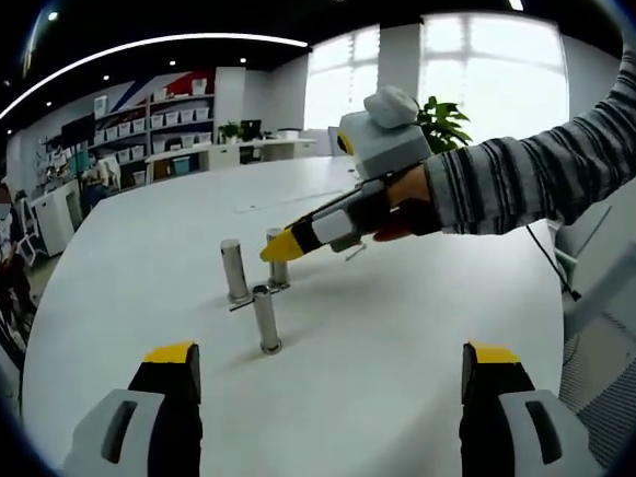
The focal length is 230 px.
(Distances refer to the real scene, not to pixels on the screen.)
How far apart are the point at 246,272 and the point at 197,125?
16.978 feet

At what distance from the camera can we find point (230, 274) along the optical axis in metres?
0.213

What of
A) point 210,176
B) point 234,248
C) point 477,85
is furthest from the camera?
point 477,85

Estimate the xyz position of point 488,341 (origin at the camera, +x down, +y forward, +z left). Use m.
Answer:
(0.103, 0.170, -0.172)

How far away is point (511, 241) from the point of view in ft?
1.284

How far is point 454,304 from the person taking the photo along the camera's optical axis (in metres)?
0.225

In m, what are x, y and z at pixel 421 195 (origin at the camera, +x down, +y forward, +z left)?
(-0.036, 0.176, -0.085)

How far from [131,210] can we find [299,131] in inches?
152.97

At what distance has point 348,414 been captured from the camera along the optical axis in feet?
0.410

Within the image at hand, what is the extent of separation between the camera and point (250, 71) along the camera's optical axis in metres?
4.343

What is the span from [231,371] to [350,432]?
0.331 ft

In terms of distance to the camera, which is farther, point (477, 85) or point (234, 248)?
point (477, 85)

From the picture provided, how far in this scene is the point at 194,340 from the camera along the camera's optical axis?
17.4cm

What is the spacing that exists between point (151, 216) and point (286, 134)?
141.73 inches

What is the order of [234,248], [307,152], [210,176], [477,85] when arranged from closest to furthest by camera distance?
[234,248] → [210,176] → [477,85] → [307,152]

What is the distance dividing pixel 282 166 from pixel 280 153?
2.733 meters

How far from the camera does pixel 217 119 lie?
430.7cm

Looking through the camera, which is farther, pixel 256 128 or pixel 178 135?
pixel 178 135

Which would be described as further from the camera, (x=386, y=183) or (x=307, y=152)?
(x=307, y=152)

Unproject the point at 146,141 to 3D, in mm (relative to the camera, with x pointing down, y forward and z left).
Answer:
(-2007, 3475, 3529)

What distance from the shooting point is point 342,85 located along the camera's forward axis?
10.515ft

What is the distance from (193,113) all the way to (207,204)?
4.851 m

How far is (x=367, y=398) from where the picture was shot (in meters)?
0.136
